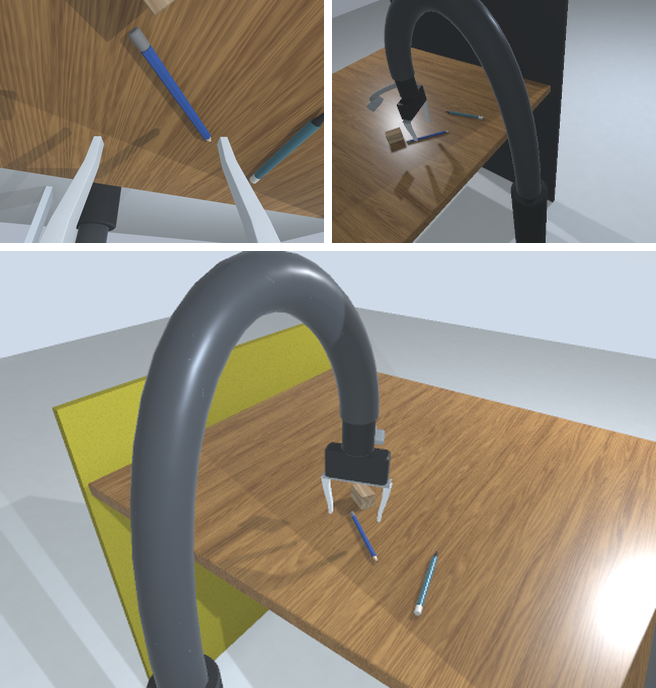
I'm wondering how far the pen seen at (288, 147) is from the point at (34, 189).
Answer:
113.6 inches
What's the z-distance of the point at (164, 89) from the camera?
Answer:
6.5 inches
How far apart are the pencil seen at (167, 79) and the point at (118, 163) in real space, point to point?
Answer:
5.9 inches
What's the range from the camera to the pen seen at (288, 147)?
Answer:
8.5 inches
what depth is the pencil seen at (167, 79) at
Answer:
5.9 inches
